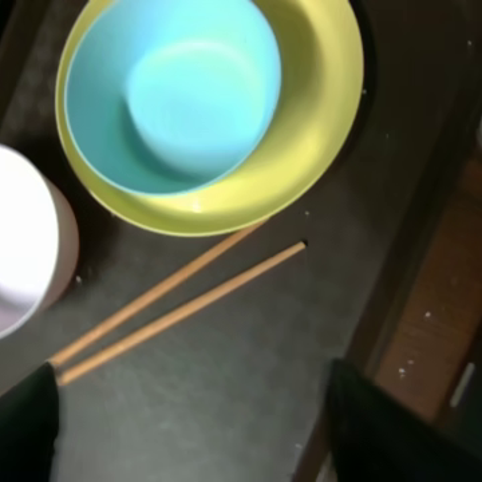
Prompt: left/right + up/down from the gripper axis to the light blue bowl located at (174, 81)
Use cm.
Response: left: 0.7 cm; up: 4.8 cm

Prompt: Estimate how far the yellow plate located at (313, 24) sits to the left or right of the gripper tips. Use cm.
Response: right: 7.3 cm

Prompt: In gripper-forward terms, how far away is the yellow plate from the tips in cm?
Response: ~20.3 cm

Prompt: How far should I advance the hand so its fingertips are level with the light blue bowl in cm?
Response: ~21.8 cm

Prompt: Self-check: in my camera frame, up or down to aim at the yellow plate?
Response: up

